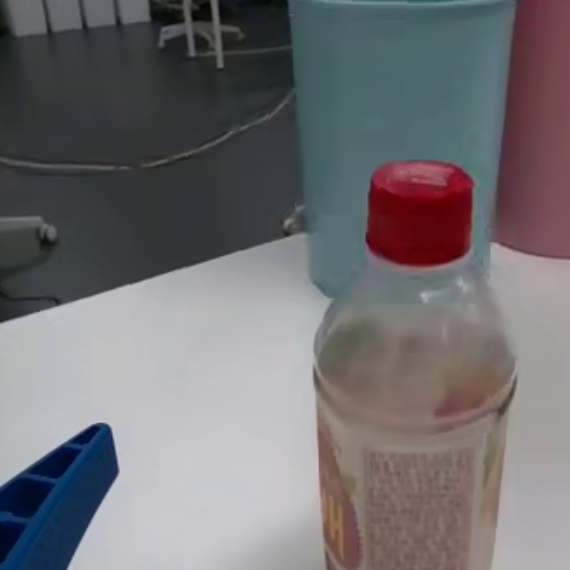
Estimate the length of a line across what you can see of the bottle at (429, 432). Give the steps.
Real span ≈ 6.2 cm
Edge pixels: (317, 432), (506, 432)
Span in the image = 506 - 317 = 189 px
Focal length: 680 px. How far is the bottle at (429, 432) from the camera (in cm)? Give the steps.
Distance = focal length × real span / span in the image = 680 × 6.2 / 189 = 22.3 cm
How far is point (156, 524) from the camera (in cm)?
33.6
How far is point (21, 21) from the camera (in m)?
5.823
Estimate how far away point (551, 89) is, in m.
0.515
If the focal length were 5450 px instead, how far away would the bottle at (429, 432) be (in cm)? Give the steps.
Distance = focal length × real span / span in the image = 5450 × 6.2 / 189 = 178.8 cm
